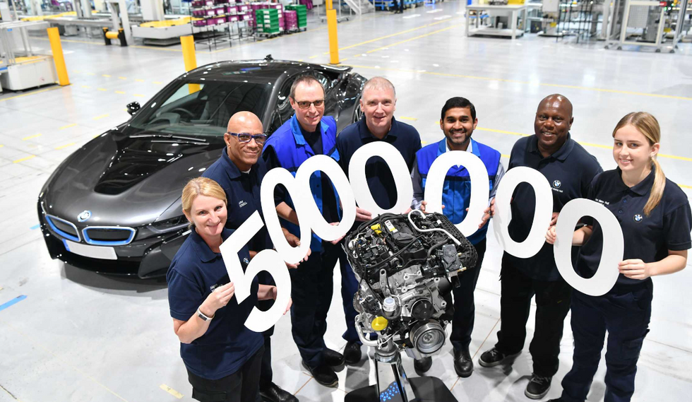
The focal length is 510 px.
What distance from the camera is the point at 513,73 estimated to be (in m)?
10.8

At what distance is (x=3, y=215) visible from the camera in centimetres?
556

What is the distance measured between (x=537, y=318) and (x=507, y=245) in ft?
1.79

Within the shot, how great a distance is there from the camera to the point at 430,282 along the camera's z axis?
2.25 meters

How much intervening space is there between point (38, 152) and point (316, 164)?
6.44 metres

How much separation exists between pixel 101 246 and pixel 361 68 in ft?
29.0

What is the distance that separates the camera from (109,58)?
14.4 meters

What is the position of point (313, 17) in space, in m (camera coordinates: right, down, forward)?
(-1.37, -7.64, 21.41)

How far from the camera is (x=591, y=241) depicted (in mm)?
2547

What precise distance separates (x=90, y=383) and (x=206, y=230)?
6.23 ft

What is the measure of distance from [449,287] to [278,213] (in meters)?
1.16

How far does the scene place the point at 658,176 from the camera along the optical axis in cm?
227

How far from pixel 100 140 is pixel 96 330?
81.9 inches

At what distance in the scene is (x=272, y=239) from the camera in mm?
2672

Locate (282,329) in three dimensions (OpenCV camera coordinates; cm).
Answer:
(-46, 94, 374)

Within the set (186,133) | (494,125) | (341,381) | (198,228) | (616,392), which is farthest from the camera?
(494,125)

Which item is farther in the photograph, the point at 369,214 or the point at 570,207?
the point at 369,214

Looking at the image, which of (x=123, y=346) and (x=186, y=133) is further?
(x=186, y=133)

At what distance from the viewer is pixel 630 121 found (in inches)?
89.8

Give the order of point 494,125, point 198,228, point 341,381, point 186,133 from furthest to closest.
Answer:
point 494,125 > point 186,133 > point 341,381 > point 198,228

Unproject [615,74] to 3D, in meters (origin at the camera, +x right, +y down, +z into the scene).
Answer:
(5.42, -2.54, 10.34)

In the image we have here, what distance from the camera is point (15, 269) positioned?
459 centimetres

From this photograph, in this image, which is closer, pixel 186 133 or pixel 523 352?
pixel 523 352
